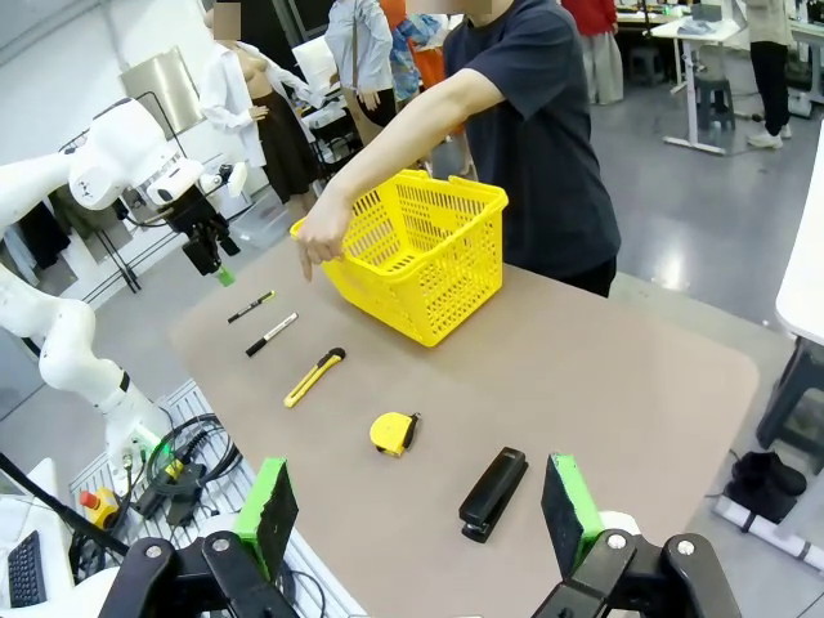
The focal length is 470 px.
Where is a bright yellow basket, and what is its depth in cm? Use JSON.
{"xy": [421, 264], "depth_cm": 63.9}
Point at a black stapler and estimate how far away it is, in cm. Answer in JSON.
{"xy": [482, 509], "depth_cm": 49.5}
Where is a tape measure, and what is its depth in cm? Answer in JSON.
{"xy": [393, 430], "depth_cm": 64.8}
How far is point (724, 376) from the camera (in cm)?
55.5
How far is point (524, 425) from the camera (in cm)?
61.6
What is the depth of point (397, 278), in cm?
63.7
